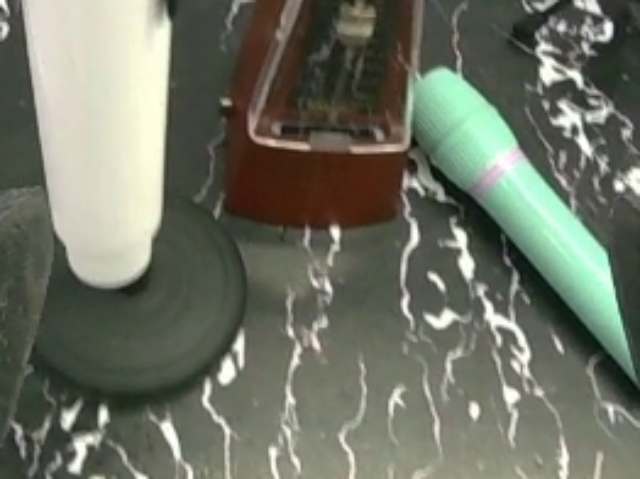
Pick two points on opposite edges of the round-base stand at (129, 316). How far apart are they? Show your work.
Real size ≈ 10.2 cm
Opposite edges: (41, 361), (239, 261)
Size in the image = √((239 - 41)² + (361 - 261)²) = 222 px
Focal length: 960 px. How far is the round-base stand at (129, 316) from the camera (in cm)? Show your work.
Distance = focal length × real size / size in the image = 960 × 10.2 / 222 = 44.1 cm
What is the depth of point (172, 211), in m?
0.48
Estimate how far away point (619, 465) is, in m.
0.46
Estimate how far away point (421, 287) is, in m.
0.50
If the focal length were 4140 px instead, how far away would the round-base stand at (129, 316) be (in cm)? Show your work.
Distance = focal length × real size / size in the image = 4140 × 10.2 / 222 = 190.2 cm
